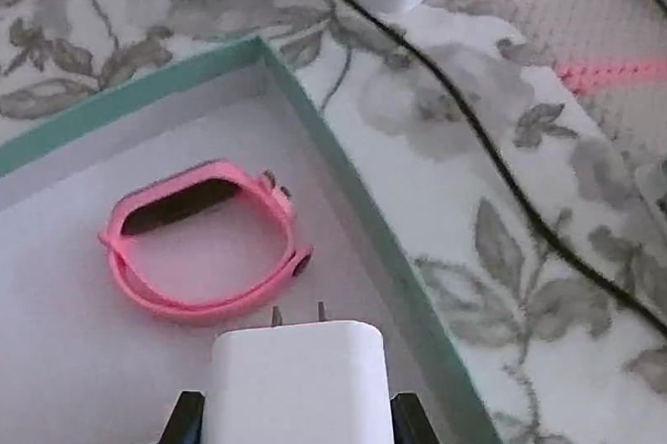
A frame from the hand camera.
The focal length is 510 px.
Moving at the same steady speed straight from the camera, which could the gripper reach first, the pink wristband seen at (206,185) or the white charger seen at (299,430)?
The white charger.
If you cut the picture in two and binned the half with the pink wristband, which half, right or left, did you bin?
Left.
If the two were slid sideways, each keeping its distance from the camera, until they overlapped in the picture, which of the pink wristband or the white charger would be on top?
The white charger.
